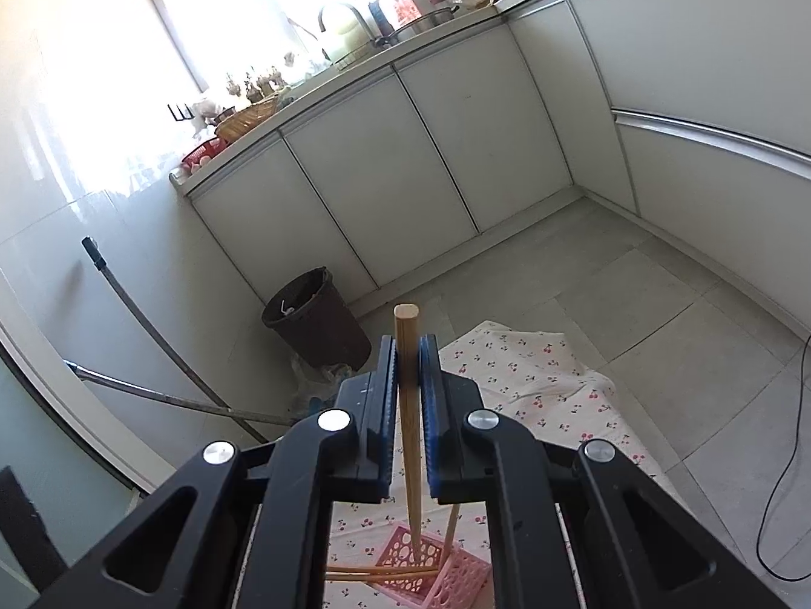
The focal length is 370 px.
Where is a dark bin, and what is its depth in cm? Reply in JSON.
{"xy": [323, 330], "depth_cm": 104.5}
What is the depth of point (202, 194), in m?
1.10
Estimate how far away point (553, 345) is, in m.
0.56
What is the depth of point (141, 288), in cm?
73.6
